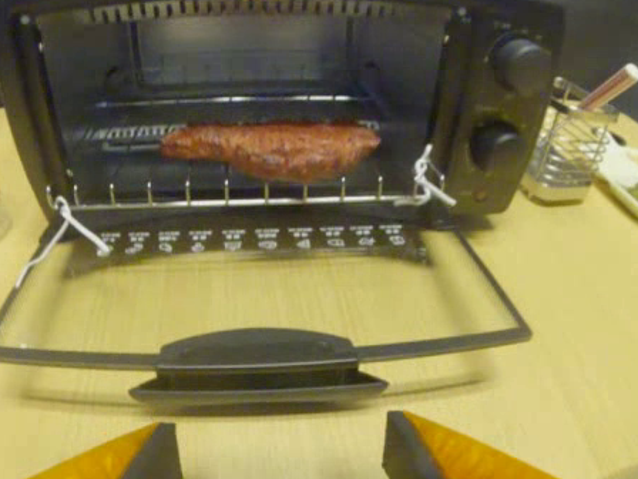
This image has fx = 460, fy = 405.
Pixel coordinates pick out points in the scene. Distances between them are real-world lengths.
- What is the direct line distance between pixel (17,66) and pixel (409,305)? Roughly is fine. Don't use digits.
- Thirty centimetres
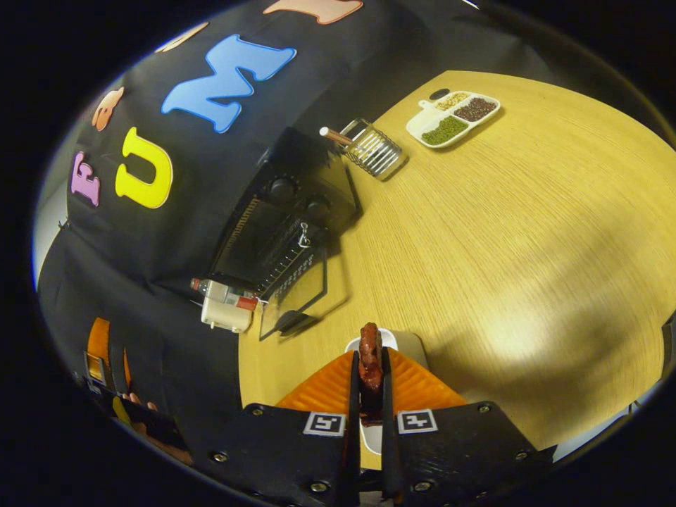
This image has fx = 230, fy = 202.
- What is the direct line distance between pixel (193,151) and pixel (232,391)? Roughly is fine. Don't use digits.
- One hundred thirty-one centimetres
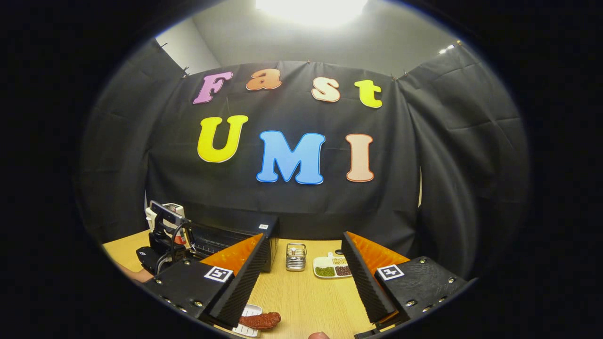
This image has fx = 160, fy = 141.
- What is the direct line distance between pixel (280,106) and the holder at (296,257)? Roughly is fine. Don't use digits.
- Eighty-six centimetres
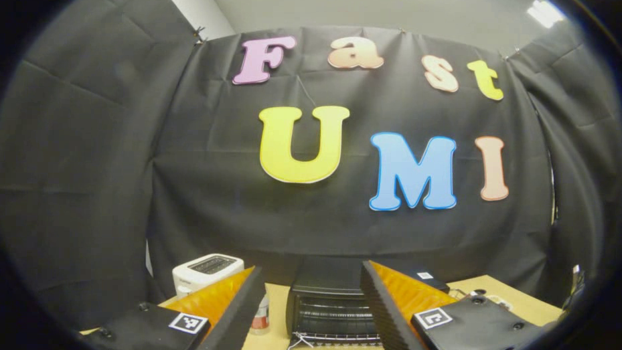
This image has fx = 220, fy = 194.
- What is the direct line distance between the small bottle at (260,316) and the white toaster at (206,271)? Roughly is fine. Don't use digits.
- Twenty centimetres
